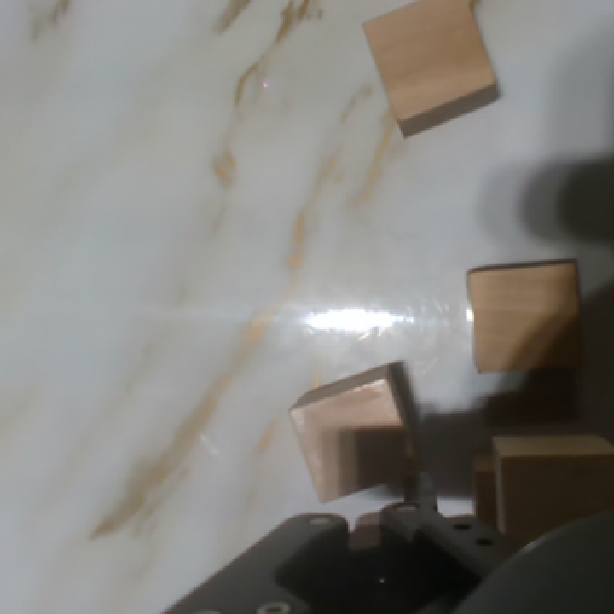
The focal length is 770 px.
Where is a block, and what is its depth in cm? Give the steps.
Location: (425, 41)
Edge pixels: (383, 80), (482, 43)
Size in the image = √((482 − 383)² + (80 − 43)²) = 106 px
Real size ≈ 2.9 cm
Distance = focal length × real size ÷ size in the image = 770 × 2.9 ÷ 106 = 21.1 cm
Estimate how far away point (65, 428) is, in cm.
25.9
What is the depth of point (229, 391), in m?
0.255
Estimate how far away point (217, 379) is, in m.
0.255
